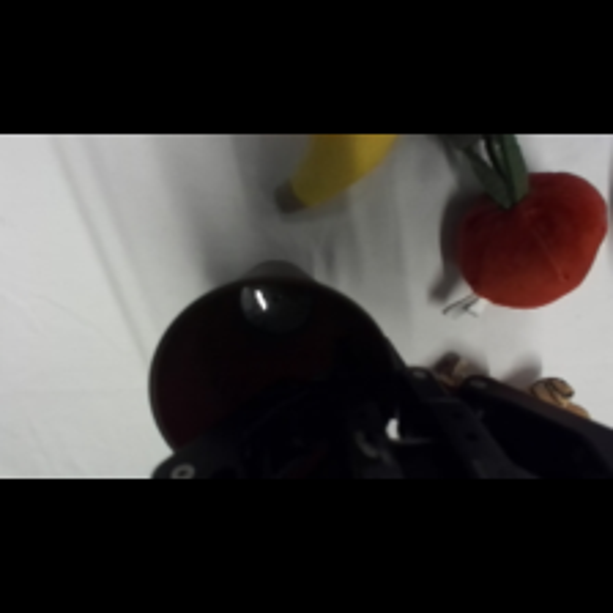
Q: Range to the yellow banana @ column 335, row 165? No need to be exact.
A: 7 in from the camera.
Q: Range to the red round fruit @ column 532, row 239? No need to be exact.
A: 7 in from the camera.
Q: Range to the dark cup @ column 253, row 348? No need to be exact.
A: 8 in from the camera.
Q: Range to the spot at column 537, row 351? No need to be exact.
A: 11 in from the camera.
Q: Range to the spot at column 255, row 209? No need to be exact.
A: 9 in from the camera.
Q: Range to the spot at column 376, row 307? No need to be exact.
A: 10 in from the camera.
